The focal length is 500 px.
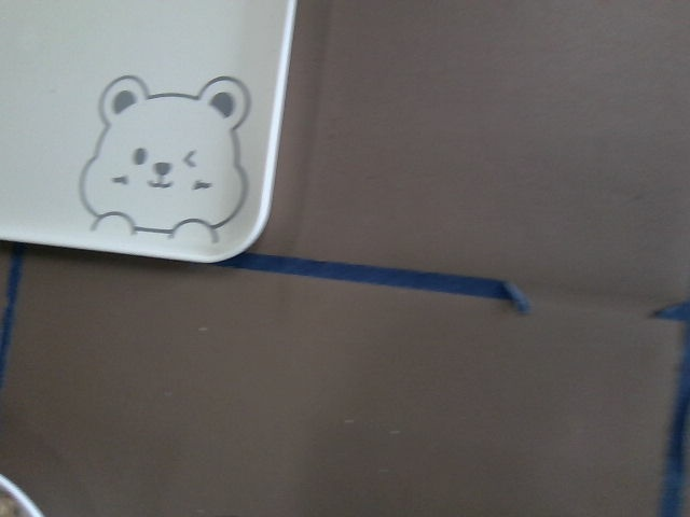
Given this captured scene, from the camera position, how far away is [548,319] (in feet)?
0.821

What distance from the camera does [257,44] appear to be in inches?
11.61

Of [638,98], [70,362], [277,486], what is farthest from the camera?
[70,362]

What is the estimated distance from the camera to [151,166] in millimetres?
306

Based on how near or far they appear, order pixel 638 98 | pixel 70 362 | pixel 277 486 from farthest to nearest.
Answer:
pixel 70 362 > pixel 277 486 > pixel 638 98

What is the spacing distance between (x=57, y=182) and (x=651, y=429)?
367 millimetres

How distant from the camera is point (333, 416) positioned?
10.61 inches

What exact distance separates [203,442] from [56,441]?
9.9 centimetres

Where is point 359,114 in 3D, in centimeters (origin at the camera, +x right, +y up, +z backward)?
(0.7, 7.9, -27.8)

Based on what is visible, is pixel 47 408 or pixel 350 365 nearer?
pixel 350 365

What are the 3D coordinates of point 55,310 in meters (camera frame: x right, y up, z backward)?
(-0.184, -0.034, -0.315)

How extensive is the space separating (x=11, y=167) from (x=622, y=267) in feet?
1.232

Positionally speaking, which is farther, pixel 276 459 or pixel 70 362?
pixel 70 362

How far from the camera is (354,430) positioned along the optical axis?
26.6 centimetres

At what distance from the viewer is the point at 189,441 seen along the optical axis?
28.7cm

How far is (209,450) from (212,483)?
18 mm

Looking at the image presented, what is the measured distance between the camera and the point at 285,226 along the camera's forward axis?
28.2cm

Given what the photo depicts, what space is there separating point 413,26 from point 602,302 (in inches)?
6.97

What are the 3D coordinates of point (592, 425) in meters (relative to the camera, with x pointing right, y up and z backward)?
(0.120, -0.083, -0.243)

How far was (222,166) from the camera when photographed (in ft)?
0.962

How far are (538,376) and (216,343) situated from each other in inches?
6.92

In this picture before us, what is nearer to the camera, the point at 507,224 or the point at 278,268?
the point at 507,224

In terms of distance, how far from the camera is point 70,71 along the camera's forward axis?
32.8 cm
